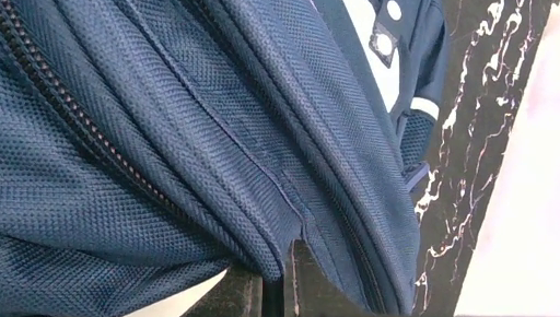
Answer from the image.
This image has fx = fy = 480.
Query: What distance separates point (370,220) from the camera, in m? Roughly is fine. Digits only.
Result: 0.12
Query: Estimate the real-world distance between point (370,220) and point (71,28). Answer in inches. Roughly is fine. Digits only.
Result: 3
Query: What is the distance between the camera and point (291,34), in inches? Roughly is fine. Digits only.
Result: 4
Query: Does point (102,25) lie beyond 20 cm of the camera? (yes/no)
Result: No
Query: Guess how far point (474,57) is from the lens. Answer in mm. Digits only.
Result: 551
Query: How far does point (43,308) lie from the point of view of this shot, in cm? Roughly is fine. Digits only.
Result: 10
